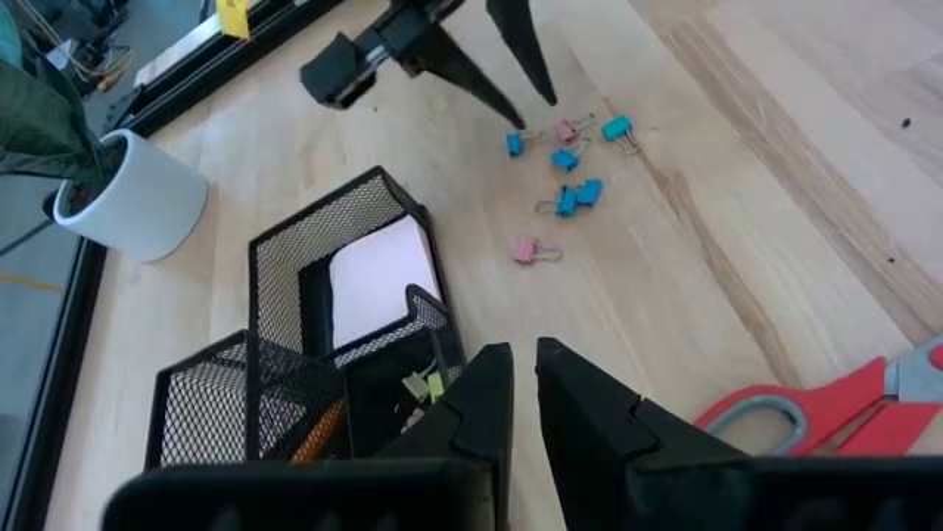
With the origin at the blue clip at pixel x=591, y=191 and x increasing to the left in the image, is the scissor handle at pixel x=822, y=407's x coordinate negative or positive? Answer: Negative
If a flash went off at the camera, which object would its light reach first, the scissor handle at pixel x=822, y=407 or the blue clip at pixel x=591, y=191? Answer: The scissor handle
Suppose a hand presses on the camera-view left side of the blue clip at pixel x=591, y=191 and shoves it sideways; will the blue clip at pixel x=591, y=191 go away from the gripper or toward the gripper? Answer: Away from the gripper
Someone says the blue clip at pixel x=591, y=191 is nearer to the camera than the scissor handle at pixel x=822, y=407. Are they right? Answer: No
